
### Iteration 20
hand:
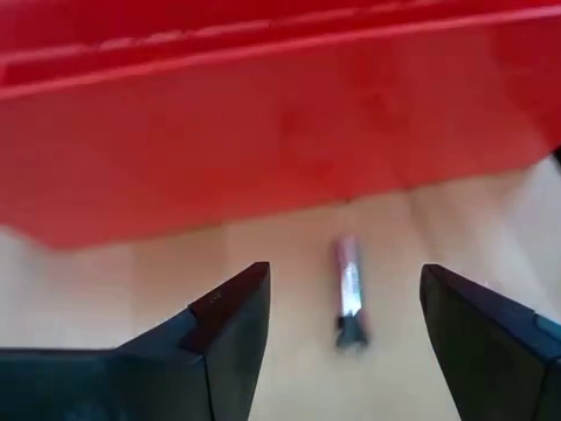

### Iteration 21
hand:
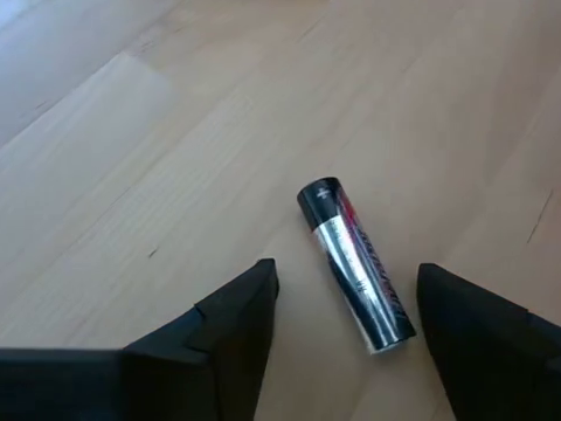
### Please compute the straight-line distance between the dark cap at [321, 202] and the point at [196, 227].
3.7cm.

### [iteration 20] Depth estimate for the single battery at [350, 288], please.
16.4cm.

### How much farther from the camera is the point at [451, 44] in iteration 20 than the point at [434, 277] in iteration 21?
2.2cm.

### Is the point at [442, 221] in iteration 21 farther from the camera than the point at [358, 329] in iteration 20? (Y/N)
N.

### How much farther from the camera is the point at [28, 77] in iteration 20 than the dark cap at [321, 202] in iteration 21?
9.8cm.

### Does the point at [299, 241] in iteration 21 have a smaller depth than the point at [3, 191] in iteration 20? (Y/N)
Y.

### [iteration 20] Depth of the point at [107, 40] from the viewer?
19.2cm.

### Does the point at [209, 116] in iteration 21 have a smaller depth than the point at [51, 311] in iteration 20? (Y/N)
Y.

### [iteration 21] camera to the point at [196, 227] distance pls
10.9cm.

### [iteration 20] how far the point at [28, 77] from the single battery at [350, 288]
18.8cm.

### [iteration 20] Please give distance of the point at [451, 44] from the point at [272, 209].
10.7cm.

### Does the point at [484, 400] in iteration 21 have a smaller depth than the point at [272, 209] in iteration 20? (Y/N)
Y.

